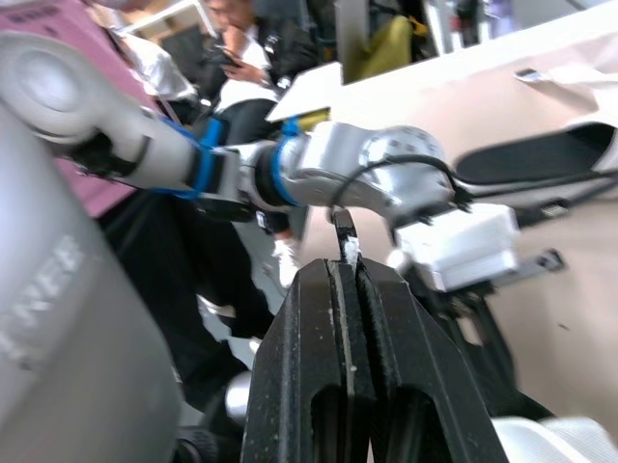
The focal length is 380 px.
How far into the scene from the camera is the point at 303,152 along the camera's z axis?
0.300 metres

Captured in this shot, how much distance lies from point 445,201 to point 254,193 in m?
0.173

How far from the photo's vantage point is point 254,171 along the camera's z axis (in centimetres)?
33.6

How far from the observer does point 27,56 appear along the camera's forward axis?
228mm

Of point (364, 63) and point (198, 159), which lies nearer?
point (198, 159)

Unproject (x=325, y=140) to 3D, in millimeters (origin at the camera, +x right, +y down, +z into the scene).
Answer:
(13, -72, 288)

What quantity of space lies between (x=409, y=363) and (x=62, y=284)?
0.206 meters

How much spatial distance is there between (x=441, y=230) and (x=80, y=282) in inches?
7.79

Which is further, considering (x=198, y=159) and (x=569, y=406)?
(x=198, y=159)

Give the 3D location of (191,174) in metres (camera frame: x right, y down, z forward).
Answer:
(-0.108, -0.056, 0.347)

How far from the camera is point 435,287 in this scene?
182mm

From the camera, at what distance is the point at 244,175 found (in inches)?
13.60

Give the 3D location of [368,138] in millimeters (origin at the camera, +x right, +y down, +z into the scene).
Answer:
(43, -71, 278)

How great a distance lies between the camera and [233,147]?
1.192 ft

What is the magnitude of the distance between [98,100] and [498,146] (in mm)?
353

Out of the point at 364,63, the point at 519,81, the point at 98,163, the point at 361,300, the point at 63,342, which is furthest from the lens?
the point at 364,63

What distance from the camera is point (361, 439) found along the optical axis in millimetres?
61

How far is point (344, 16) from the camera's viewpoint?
87.5cm

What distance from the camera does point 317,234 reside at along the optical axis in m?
0.426

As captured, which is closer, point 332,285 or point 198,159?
point 332,285

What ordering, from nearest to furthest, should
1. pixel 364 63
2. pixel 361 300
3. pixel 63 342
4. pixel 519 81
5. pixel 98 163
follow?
pixel 361 300 → pixel 63 342 → pixel 98 163 → pixel 519 81 → pixel 364 63
